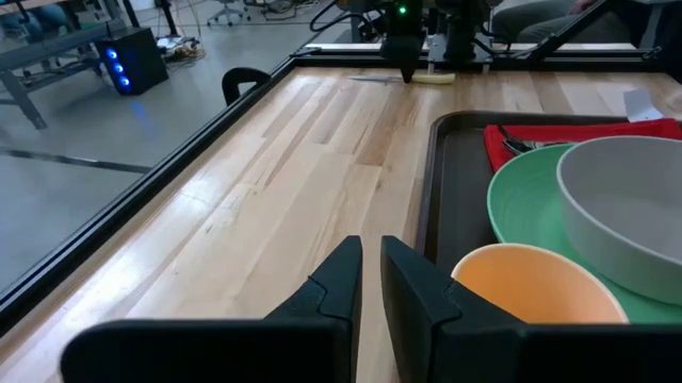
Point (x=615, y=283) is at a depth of 27.6 cm.
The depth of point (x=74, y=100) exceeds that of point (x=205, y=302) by 288.5 cm.
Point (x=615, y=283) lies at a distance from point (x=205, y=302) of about 35.0 cm.
